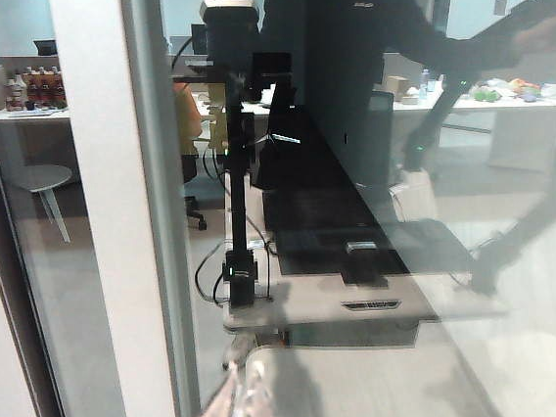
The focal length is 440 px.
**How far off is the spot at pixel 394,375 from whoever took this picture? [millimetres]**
913 millimetres.

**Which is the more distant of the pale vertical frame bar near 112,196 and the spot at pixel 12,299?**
The spot at pixel 12,299.

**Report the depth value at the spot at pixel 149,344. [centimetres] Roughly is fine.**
33 centimetres.

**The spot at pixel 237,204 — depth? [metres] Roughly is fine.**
1.00 metres.

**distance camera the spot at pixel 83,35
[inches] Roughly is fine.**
9 inches.

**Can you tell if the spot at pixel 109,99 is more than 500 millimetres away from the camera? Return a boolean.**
False

